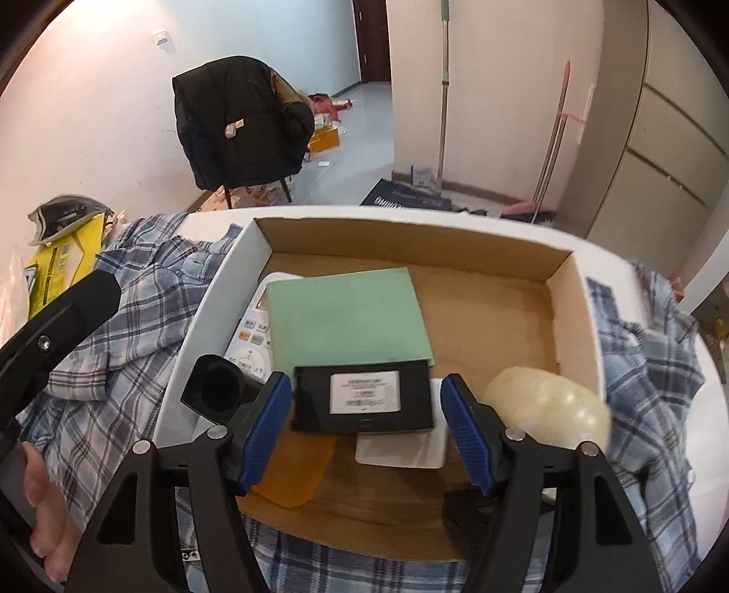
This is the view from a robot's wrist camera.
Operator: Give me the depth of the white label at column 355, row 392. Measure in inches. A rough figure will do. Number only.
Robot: 5
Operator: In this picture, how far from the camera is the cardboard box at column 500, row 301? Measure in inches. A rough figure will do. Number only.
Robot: 7
